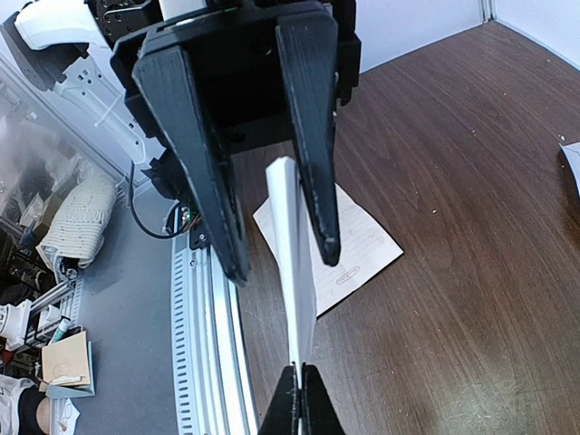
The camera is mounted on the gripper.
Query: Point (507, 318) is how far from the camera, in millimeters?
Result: 253 mm
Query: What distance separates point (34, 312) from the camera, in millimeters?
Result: 670 mm
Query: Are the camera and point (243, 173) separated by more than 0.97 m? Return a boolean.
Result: False
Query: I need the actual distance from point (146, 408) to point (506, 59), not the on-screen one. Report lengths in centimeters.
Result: 86 cm
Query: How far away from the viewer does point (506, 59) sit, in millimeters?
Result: 433 mm
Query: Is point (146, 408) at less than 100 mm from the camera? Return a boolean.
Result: False
